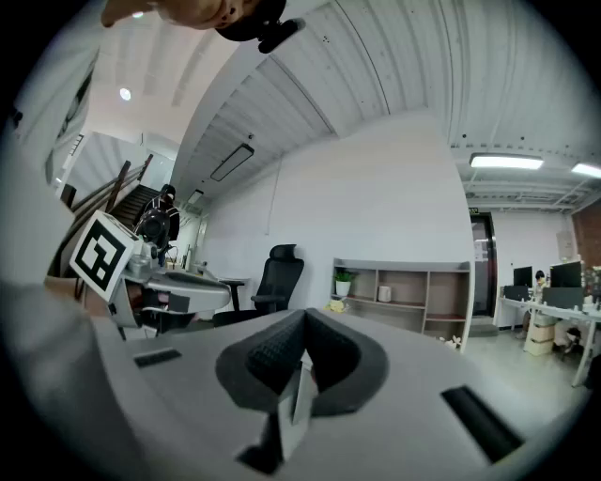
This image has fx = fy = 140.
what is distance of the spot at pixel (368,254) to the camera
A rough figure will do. 3 feet
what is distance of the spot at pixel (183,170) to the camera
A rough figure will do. 7 feet
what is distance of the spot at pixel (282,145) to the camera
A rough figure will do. 6 feet
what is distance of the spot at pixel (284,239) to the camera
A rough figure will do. 5 feet
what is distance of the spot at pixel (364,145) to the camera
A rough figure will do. 4 feet
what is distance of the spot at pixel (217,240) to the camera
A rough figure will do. 9 feet
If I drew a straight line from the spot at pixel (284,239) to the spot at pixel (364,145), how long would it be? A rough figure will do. 4 feet
